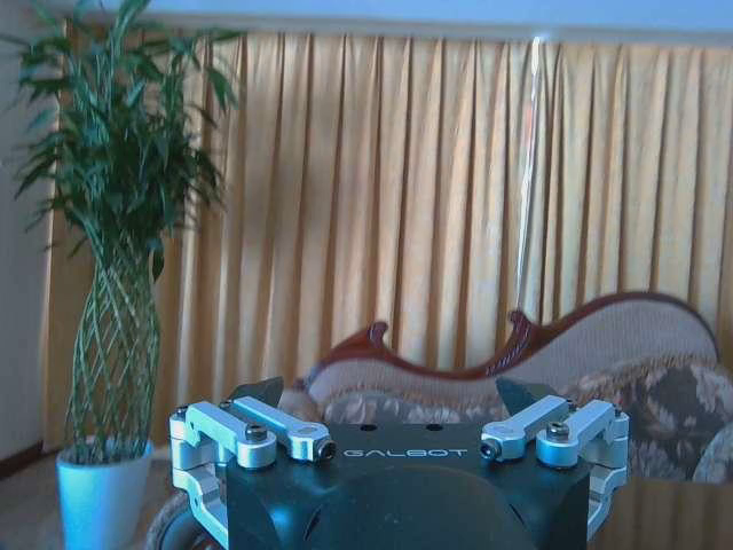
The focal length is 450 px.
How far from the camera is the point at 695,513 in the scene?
546mm

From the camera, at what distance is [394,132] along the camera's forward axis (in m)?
2.365

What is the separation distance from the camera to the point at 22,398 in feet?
7.495

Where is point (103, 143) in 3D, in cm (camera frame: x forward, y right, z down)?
(158.6, -93.8, -48.7)

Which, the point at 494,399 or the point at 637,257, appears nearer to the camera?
the point at 494,399

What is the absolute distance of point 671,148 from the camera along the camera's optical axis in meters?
2.339

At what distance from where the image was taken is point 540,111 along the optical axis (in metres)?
2.337

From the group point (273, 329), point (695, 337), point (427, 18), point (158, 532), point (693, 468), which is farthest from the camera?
point (273, 329)

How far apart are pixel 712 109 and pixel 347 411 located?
2430 mm

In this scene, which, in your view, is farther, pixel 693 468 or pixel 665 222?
pixel 665 222

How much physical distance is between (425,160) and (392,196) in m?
0.253

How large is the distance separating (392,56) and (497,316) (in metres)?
1.471

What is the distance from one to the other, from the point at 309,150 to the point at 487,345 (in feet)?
4.528

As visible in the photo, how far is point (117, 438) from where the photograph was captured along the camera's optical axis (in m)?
1.742

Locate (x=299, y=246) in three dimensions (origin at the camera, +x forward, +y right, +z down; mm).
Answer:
(2400, -365, -181)

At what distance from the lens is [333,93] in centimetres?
237.7

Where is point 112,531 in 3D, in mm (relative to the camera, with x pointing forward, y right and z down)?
(1669, -953, 933)

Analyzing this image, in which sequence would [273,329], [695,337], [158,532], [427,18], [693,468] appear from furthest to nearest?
[273,329]
[427,18]
[695,337]
[693,468]
[158,532]

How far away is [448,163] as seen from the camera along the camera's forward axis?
2357 millimetres

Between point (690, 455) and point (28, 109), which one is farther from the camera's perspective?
point (28, 109)

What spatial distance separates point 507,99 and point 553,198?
57.1 centimetres

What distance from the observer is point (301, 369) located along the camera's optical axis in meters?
2.398

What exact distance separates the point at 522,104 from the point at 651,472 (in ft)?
5.837
